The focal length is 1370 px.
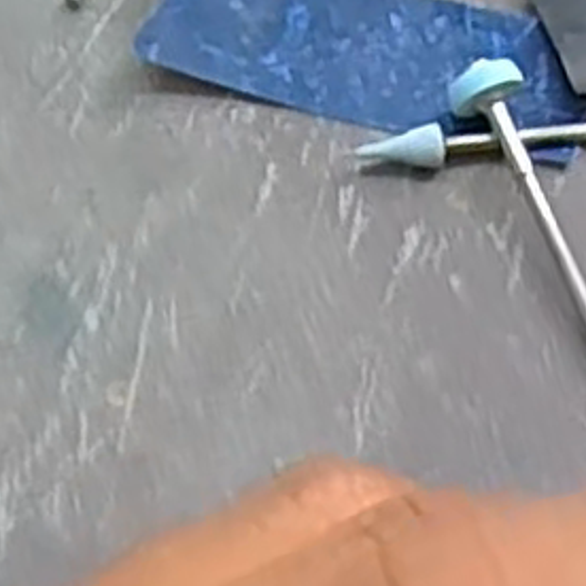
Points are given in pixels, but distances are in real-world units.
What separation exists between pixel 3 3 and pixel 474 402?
0.08m

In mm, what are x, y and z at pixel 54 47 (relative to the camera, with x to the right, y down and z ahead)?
(-32, -33, 186)

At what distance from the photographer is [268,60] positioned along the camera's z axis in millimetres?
181

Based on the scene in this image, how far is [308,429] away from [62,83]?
0.188ft

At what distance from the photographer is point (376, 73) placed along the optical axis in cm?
18.2

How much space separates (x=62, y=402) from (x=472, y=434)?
4.9 centimetres

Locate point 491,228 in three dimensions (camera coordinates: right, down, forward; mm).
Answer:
(26, -8, 175)

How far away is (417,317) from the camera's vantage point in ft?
0.56

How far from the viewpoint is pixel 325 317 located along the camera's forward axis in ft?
0.56

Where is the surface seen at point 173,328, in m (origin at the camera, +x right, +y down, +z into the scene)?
(-0.015, 0.004, 0.172)

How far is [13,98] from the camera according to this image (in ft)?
0.60

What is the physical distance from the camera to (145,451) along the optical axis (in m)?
0.17

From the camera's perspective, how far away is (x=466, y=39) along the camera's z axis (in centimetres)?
18.3

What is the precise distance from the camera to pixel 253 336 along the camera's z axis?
0.17m

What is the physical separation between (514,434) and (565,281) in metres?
0.02

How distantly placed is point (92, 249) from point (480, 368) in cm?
5.1

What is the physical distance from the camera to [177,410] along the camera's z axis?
169 mm

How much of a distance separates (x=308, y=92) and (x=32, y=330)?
4.7cm
